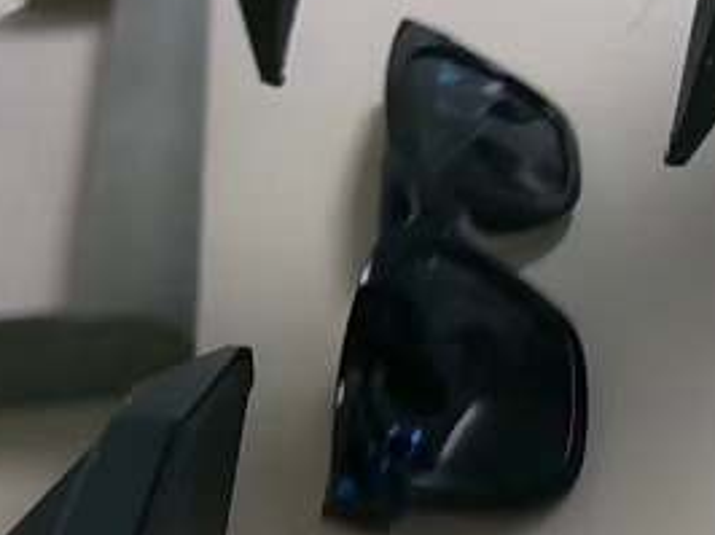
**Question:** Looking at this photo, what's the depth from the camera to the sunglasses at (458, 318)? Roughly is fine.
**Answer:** 0.22m

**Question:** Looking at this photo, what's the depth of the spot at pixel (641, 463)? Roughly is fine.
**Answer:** 0.21m

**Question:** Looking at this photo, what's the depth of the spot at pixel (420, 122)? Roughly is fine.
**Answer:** 0.26m

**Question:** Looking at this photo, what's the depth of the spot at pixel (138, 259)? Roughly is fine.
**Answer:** 0.22m

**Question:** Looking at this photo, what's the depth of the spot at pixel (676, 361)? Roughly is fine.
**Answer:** 0.23m

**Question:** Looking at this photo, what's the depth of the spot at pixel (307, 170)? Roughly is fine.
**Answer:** 0.28m

